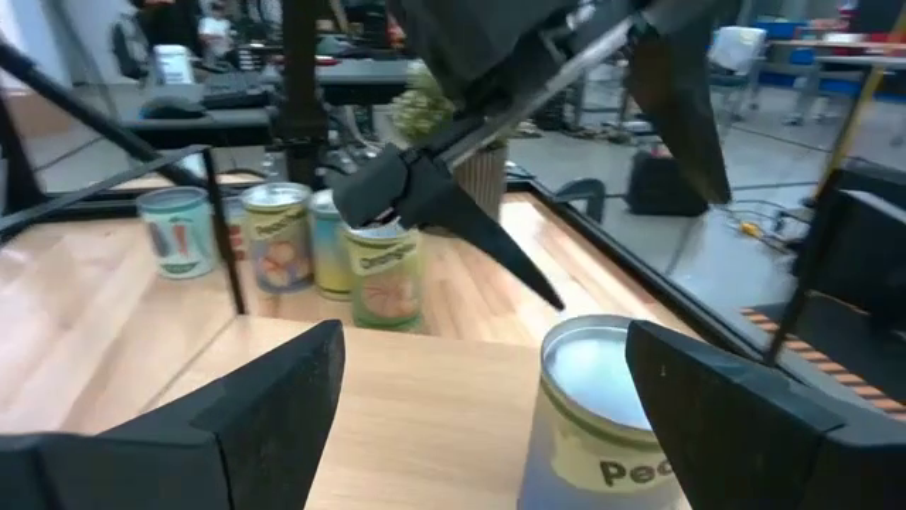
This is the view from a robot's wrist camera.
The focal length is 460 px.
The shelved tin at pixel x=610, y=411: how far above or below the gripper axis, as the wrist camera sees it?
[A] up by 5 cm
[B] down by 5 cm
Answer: B
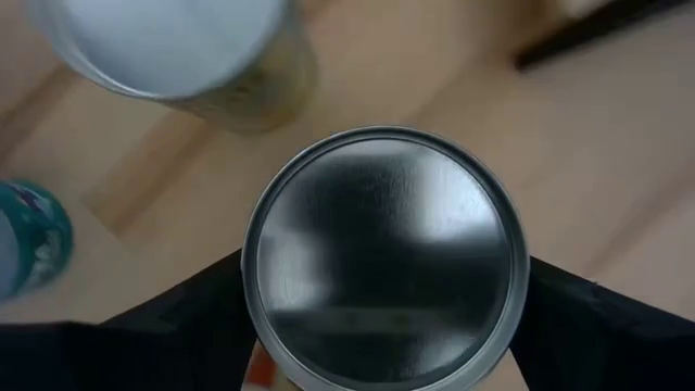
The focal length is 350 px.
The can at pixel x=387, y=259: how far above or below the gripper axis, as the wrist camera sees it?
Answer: Up by 2 cm.
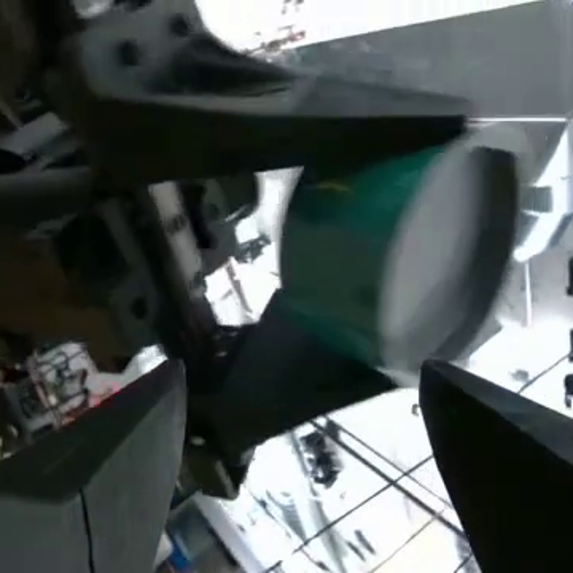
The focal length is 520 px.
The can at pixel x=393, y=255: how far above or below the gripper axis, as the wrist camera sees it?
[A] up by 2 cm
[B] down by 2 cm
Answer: A
